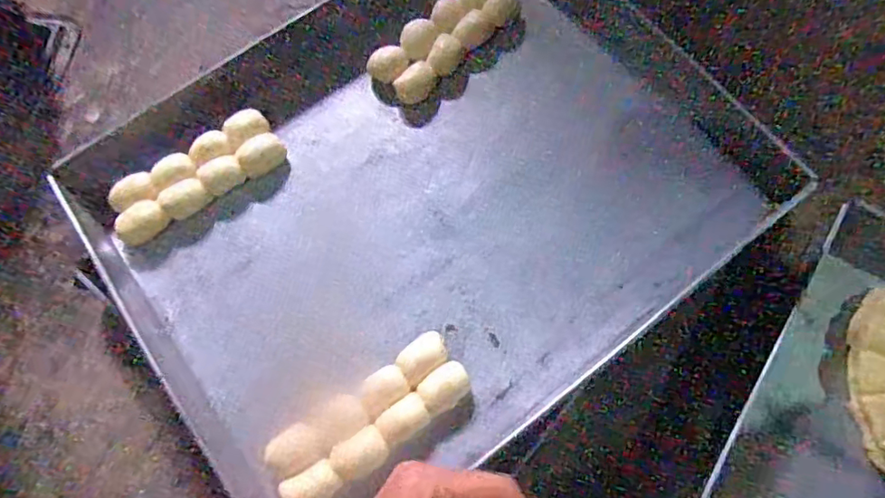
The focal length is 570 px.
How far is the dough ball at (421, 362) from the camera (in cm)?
46.1
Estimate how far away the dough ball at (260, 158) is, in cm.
51.7
